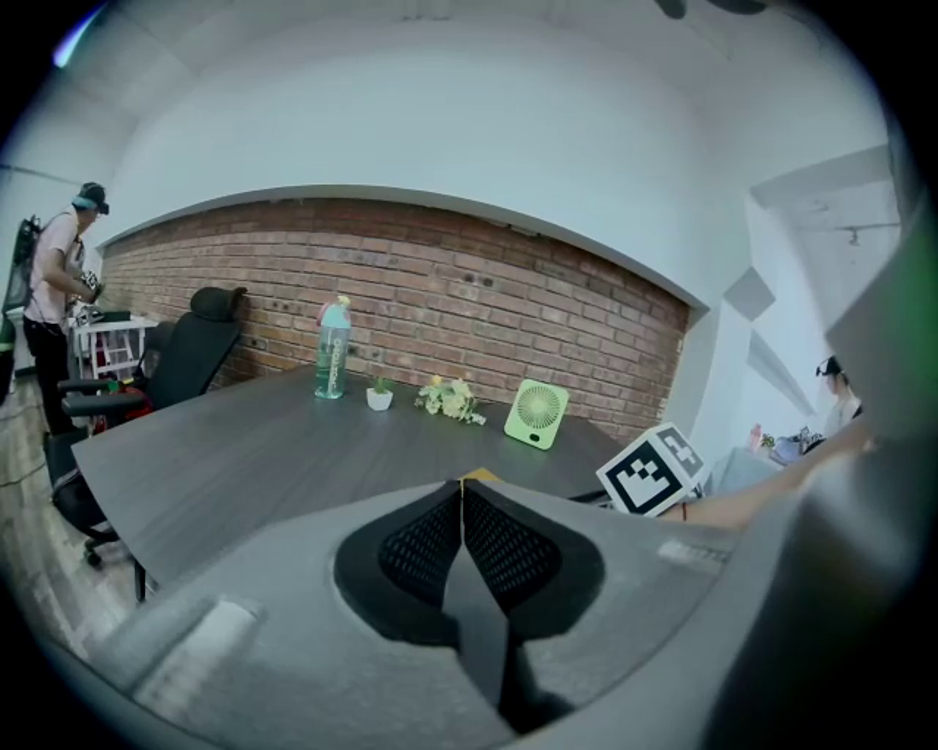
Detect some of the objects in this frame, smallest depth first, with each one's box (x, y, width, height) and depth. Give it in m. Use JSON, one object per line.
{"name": "green water bottle", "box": [315, 296, 35, 102], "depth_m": 0.509}
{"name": "small potted plant", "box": [366, 378, 27, 34], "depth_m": 0.558}
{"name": "green portable fan", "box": [504, 379, 65, 71], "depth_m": 0.578}
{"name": "yellow flower bouquet", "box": [415, 375, 70, 50], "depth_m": 0.622}

